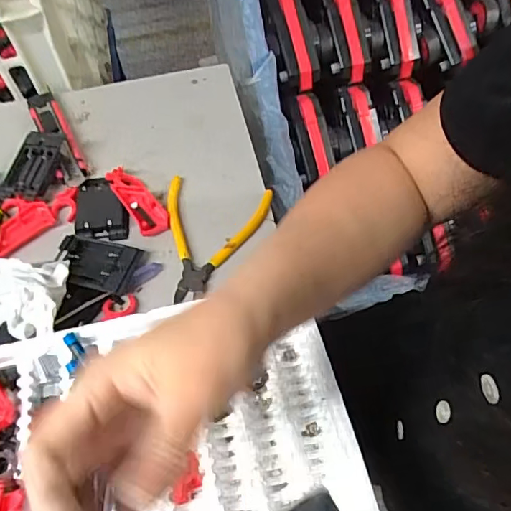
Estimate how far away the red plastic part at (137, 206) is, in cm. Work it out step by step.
Edge pixels: (117, 167), (161, 233)
Physical size across the line of sight ≈ 8.2 cm
Size in the image = sqrt((161 - 117)^2 + (233 - 167)^2) = 79 px
Focal length ≈ 490 px
Depth = focal length * physical size / size in the image = 490 * 8.2 / 79 = 50.9 cm
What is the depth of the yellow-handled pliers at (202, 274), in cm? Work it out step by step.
Edge pixels: (176, 176), (176, 304)
Physical size across the line of sight ≈ 12.8 cm
Size in the image = 304 - 176 = 128 px
Depth = focal length * physical size / size in the image = 490 * 12.8 / 128 = 49.0 cm
